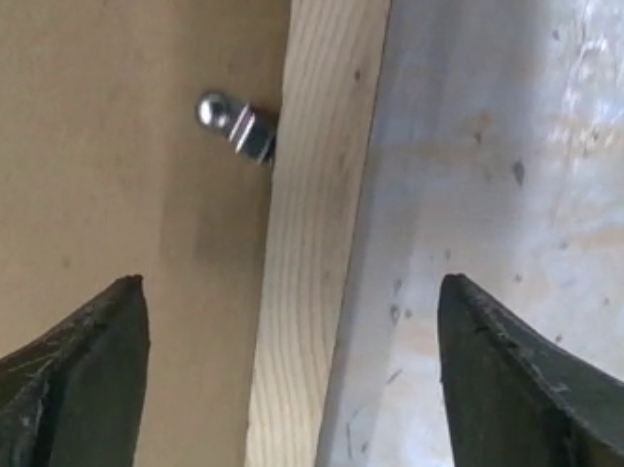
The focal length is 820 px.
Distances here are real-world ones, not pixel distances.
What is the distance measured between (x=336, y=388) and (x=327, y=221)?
0.168 feet

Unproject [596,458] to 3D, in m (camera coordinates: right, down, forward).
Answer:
(0.025, 0.020, 0.073)

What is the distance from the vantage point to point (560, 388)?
9.4 centimetres

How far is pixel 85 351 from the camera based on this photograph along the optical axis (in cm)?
10.5

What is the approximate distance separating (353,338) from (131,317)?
6.5cm

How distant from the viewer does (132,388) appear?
0.431ft

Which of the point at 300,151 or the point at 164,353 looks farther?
the point at 164,353

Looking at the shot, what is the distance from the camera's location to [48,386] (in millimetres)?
93

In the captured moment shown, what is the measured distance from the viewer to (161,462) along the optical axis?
0.201 m

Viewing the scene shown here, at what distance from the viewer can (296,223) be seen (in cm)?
15.7

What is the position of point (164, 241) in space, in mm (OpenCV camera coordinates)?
(-30, 2, 166)

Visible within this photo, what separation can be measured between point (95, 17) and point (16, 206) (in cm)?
4.5

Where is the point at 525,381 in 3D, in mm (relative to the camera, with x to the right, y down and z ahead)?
(25, 17, 95)

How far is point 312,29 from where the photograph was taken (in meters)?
0.136

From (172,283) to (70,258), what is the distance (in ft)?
0.072

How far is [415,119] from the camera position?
153mm

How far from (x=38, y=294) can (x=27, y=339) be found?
0.014 m

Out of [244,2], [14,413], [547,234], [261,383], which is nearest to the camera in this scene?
[14,413]

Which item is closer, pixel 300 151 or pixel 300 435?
pixel 300 151

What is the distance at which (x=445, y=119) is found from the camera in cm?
15.2

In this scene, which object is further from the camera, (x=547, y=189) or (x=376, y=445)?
(x=376, y=445)

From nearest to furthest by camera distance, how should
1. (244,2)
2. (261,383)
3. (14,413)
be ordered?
1. (14,413)
2. (244,2)
3. (261,383)

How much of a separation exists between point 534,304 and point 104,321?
3.68 inches
